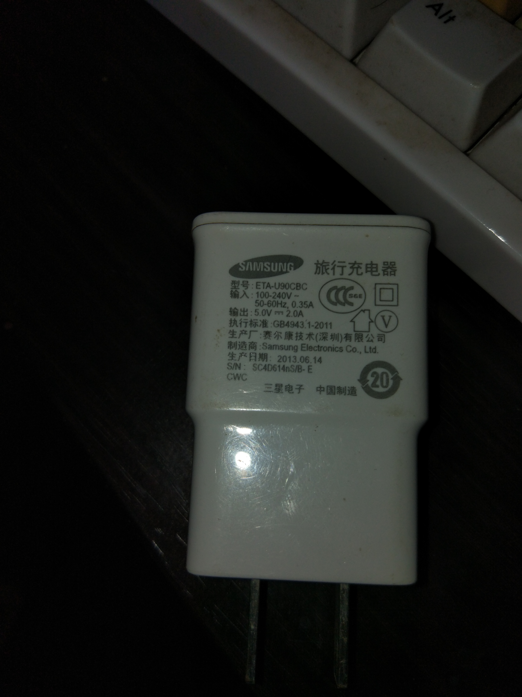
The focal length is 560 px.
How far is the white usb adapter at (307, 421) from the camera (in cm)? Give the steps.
Edge pixels: (309, 214), (305, 580)
Physical size ≈ 5.6 cm
Apparent size = √((309 - 305)² + (580 - 214)²) = 366 px
Depth = focal length × physical size / apparent size = 560 × 5.6 / 366 = 8.6 cm
